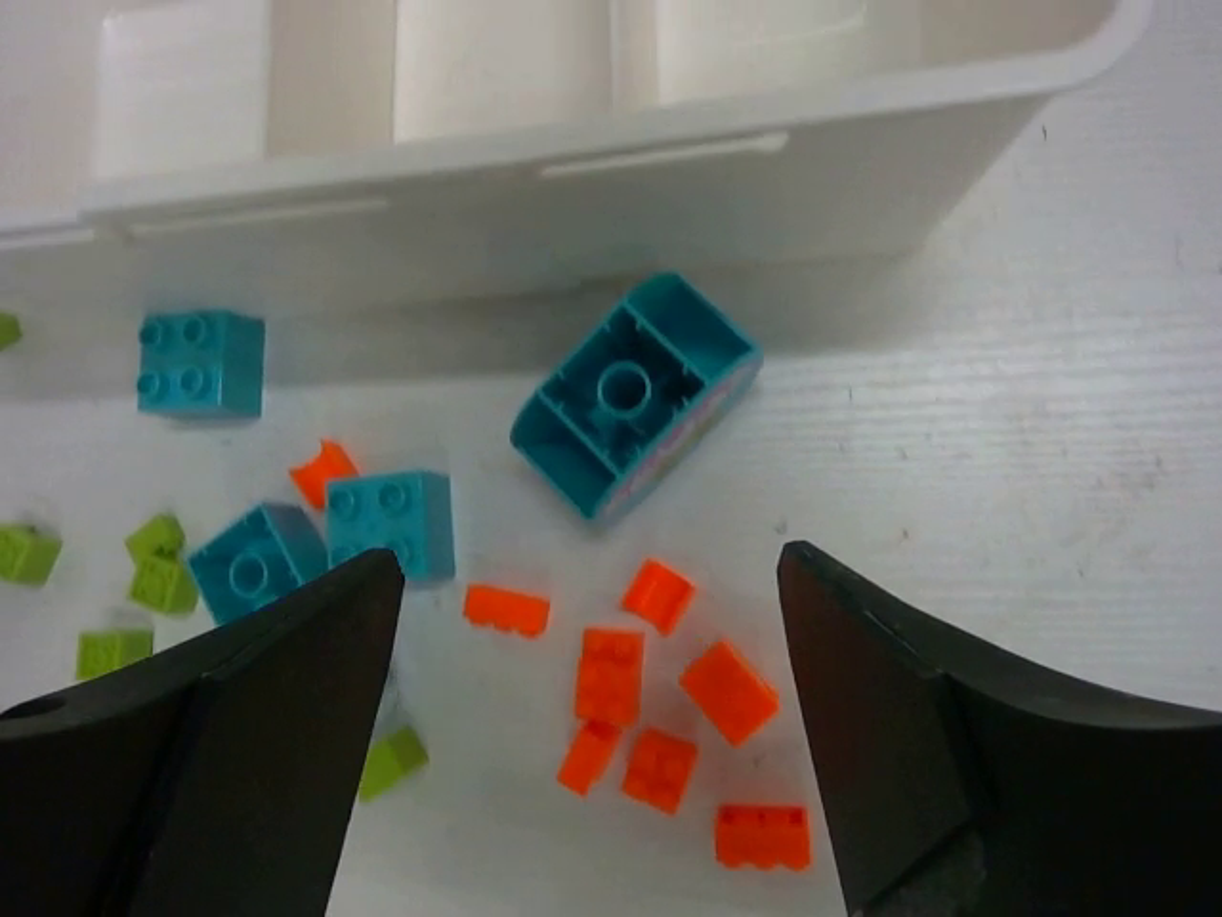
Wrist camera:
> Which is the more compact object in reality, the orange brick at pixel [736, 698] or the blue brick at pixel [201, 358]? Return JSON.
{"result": "orange brick"}
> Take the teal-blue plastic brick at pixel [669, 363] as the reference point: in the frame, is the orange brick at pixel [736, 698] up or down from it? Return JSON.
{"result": "down"}
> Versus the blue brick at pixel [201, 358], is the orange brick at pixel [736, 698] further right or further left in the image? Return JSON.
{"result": "right"}
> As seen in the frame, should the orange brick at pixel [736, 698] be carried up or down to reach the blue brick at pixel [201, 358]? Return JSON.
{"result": "up"}
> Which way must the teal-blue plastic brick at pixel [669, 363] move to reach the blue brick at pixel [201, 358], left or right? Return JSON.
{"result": "left"}
